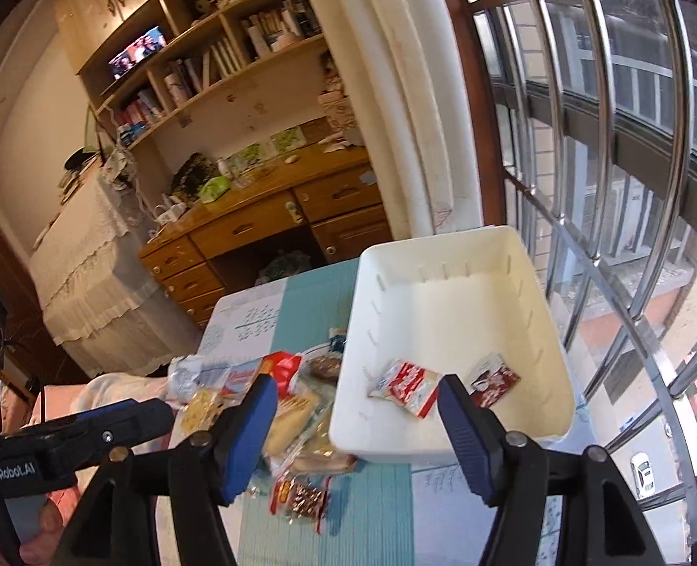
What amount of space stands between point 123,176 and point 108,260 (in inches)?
16.34

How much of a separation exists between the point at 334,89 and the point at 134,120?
1.021m

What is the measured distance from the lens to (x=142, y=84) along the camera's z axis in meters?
0.968

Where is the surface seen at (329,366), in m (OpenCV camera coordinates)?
(-0.027, 0.115, 0.401)

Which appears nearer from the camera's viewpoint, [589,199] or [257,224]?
[589,199]

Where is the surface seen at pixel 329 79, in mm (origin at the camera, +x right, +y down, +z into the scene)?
(-89, -889, 1087)

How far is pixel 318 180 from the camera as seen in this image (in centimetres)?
95.5

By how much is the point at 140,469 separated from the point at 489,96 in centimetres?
71.5

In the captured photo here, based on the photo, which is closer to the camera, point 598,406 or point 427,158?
point 427,158

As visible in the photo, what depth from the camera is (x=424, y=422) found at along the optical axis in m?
0.326

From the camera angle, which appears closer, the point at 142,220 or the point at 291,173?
the point at 291,173

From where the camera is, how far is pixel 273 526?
278mm

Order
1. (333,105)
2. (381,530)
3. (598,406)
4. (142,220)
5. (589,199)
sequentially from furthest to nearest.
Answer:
(142,220)
(333,105)
(598,406)
(589,199)
(381,530)

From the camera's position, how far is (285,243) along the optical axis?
1.564 m

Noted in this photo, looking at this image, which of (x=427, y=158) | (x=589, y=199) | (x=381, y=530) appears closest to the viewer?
(x=381, y=530)

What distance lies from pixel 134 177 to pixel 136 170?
0.040 meters

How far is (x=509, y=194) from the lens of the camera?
0.631 meters

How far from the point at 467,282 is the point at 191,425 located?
51.4 centimetres

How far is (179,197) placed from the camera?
4.164ft

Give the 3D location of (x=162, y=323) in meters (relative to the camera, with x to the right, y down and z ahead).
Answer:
(-0.979, 0.197, 1.347)

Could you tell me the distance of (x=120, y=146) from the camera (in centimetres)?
99.9

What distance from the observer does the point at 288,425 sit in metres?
0.327

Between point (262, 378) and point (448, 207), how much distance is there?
0.497 metres
